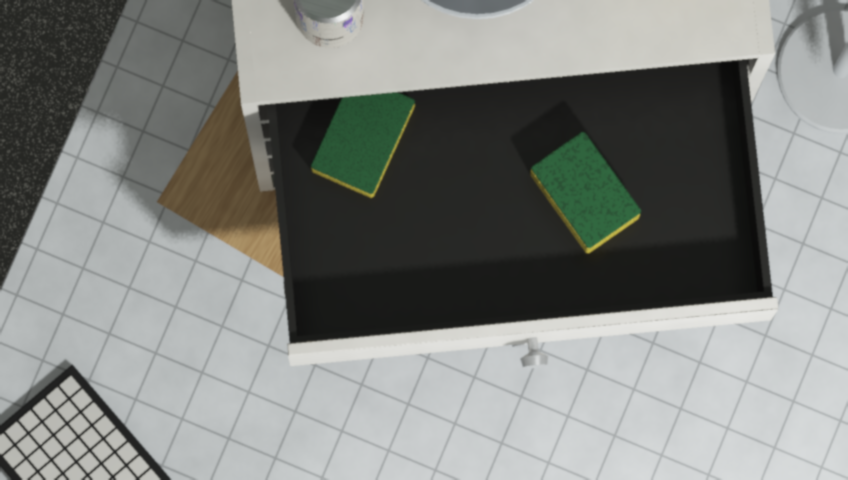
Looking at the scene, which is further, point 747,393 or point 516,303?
point 747,393

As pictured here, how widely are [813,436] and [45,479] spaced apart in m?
0.827

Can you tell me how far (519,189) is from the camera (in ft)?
12.498

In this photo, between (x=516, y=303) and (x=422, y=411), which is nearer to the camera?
(x=516, y=303)

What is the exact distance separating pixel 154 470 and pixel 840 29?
0.887m

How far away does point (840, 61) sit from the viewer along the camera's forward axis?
4.169 metres

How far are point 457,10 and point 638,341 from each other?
635 millimetres

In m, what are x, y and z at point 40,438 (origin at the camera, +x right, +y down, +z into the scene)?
(-0.411, 0.213, 4.164)

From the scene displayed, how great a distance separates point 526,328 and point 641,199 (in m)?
0.197

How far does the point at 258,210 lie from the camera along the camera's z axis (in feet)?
13.847

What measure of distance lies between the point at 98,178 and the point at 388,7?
1.977ft

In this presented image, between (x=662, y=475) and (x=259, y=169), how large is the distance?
54.8cm

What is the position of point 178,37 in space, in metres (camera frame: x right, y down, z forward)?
(-0.269, -0.222, 4.250)

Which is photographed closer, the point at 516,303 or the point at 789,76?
the point at 516,303

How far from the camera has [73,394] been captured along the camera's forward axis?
4175 millimetres

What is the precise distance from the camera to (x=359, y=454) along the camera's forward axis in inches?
164.59

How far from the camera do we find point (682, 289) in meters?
3.795

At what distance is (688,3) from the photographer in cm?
374.2

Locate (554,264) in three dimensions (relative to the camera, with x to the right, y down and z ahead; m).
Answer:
(0.128, 0.024, 3.798)

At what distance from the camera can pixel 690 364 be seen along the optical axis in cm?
419.8

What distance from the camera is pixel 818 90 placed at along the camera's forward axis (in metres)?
4.231
